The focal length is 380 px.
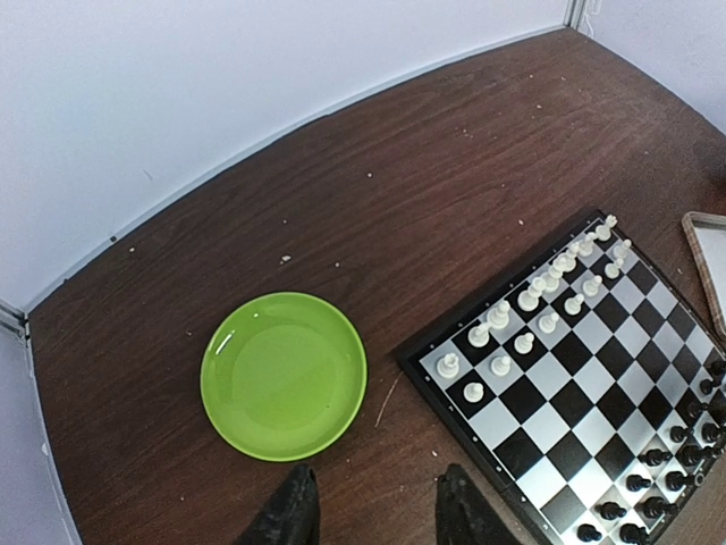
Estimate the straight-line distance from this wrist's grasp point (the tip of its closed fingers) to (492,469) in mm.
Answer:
217

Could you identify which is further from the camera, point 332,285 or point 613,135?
point 613,135

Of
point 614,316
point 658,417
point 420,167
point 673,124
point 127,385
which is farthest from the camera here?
point 673,124

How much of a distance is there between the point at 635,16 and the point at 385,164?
659 mm

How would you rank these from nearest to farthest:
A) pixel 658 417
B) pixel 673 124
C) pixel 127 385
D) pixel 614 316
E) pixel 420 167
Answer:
pixel 658 417 < pixel 614 316 < pixel 127 385 < pixel 420 167 < pixel 673 124

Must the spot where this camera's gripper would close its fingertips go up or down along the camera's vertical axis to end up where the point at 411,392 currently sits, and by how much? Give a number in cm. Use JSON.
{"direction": "down", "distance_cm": 3.9}

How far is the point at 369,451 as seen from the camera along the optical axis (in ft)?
0.97

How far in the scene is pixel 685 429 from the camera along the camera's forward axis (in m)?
0.25

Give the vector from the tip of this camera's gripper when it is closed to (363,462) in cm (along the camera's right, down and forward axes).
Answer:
(-0.9, 9.4, 19.9)

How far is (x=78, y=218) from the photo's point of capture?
1.288ft

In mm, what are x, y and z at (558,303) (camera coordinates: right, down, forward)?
(171, 18, 324)

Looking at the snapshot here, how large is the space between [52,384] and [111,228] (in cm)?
22.2

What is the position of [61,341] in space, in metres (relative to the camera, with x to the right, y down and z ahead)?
(-0.389, 0.071, 0.365)

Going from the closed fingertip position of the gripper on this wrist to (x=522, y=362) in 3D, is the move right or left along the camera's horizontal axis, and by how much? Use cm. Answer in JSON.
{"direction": "right", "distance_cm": 12.6}

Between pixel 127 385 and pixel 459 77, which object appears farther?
pixel 459 77

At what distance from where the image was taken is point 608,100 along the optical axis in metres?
0.49

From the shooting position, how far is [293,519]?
66 millimetres

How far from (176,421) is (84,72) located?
1.221 feet

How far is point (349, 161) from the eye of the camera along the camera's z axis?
1.462 feet

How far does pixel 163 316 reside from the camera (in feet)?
1.21

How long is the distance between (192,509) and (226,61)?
0.48 m

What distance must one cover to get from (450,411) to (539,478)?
0.307 ft

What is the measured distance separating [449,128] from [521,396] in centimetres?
34.2

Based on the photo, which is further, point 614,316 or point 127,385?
point 127,385

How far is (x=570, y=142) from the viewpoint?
0.44m

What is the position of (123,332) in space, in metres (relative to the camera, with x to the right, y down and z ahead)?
(-0.280, 0.054, 0.364)

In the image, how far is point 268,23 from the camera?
1.211ft
